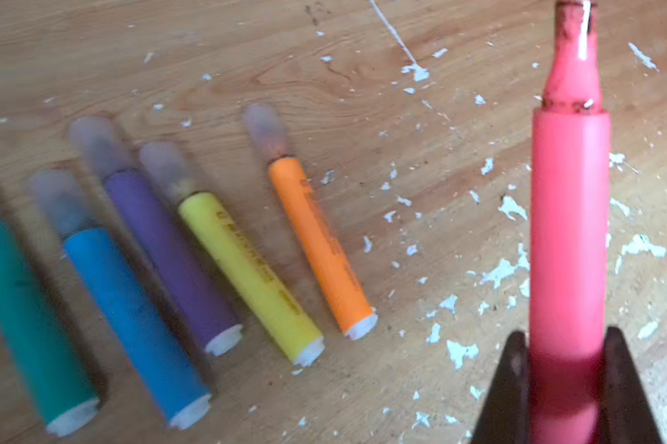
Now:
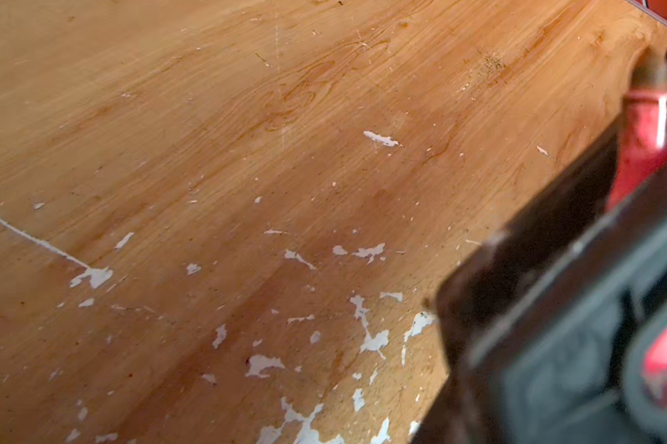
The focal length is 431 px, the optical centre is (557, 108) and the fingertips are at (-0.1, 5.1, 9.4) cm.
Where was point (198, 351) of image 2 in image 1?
[471, 169]
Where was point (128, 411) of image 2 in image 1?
[420, 189]
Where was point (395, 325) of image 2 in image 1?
[617, 233]
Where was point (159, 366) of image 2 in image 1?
[444, 166]
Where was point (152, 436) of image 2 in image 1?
[431, 218]
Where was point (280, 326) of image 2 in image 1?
[529, 183]
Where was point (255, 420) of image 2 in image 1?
[498, 250]
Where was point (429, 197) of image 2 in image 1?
out of view
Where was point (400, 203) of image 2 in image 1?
[645, 125]
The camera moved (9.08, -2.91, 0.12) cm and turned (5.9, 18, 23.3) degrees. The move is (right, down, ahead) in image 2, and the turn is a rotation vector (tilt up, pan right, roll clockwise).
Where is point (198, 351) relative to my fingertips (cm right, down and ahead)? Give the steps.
In image 1: (471, 169)
Lens distortion: small
With the camera's turn undone = (471, 169) rotated by (-5.9, -18, -23.3) degrees = (362, 287)
Disparity in x = 362 - 198 = 164 px
Pixels from centre = 362 - 557 = -195 px
Depth = (focal length * move right - pixels from centre * move ahead) / disparity = (431 * 9.08 - (-195) * 0.12) / 164 = (3913.48 - (-23.4)) / 164 = 3936.88 / 164 = 24.0 cm
Right of the camera ~ -20.1 cm
Down from the camera ~ 12.7 cm
Offset = (right, down, depth) - fingertips = (-20.1, 12.7, 24.0) - (-0.1, 5.1, 9.4) = (-20.0, 7.6, 14.6) cm
If I closed now, would that point be between the fingertips? no
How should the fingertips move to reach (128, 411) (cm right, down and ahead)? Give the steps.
In image 1: (420, 189)
Lens distortion: small
With the camera's turn undone = (420, 189) rotated by (-5.9, -18, -23.3) degrees = (310, 340)
Disparity in x = 310 - 128 = 182 px
Pixels from centre = 310 - 557 = -247 px
Depth = (focal length * move right - pixels from centre * move ahead) / disparity = (431 * 9.08 - (-247) * 0.12) / 182 = (3913.48 - (-29.64)) / 182 = 3943.12 / 182 = 21.7 cm
Right of the camera ~ -21.7 cm
Down from the camera ~ 14.4 cm
Offset = (right, down, depth) - fingertips = (-21.7, 14.4, 21.7) - (-0.1, 5.1, 9.4) = (-21.6, 9.3, 12.3) cm
If I closed now, would that point be between the fingertips? no
